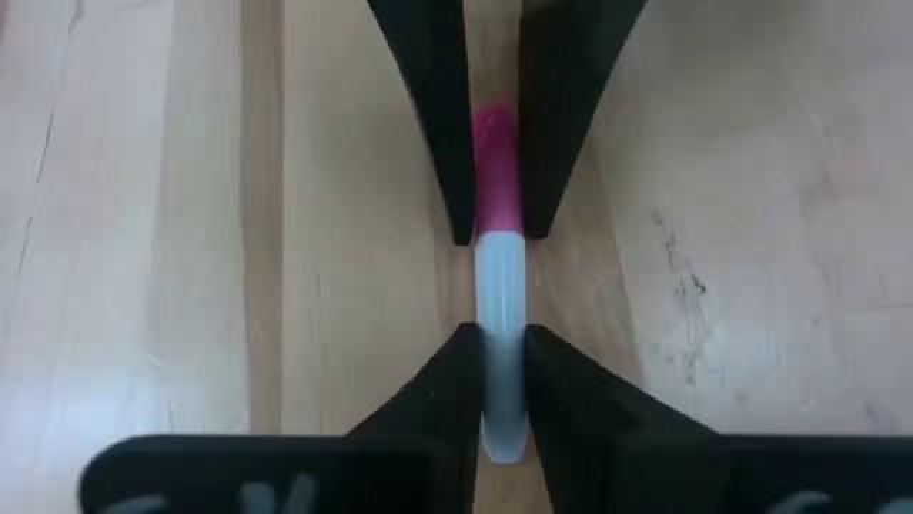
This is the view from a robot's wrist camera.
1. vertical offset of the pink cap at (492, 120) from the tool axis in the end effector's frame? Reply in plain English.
The TCP, moving up or down in the end effector's frame to center on the pink cap at (492, 120), needs to go 47mm up.
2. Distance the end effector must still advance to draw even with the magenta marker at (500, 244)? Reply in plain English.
The magenta marker at (500, 244) lies ahead of the gripper tips, along the gripper axis, by 6mm.
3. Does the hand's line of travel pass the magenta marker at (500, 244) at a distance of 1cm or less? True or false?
False.
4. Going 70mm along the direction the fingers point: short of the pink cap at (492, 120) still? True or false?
False.
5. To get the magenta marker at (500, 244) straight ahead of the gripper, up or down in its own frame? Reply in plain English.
For pointing at the magenta marker at (500, 244), the required vertical shift in the tool frame is up.
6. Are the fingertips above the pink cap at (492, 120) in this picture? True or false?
False.
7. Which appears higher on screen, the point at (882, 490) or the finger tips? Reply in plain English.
The finger tips are higher in the camera image.
